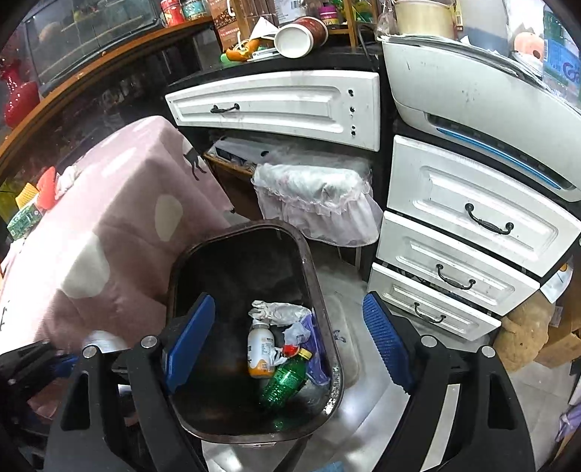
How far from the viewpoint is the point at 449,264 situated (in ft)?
1.39

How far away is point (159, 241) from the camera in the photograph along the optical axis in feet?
0.90

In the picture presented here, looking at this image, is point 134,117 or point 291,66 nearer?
point 291,66

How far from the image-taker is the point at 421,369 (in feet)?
0.20

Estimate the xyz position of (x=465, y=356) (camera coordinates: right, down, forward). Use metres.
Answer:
(0.071, 0.049, 0.063)

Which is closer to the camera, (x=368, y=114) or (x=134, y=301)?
(x=134, y=301)

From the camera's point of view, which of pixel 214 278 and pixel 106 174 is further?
pixel 214 278

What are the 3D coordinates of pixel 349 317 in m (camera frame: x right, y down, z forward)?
(0.204, 0.280, 0.739)

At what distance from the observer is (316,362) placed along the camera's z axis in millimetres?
405

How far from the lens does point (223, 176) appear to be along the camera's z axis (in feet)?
2.93

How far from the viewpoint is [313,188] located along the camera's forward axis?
0.51 meters

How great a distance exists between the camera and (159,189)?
0.837 ft

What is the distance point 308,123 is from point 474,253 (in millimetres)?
437

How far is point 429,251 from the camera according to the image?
0.45 m

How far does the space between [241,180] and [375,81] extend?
0.62 metres

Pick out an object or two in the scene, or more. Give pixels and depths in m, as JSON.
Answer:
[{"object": "green bottle", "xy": [285, 379], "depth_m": 0.415}, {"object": "frilled cover", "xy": [319, 196], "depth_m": 0.519}, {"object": "white bottle", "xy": [260, 351], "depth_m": 0.455}]

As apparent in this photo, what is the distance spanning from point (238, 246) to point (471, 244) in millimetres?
465

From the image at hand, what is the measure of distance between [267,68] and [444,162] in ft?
1.26
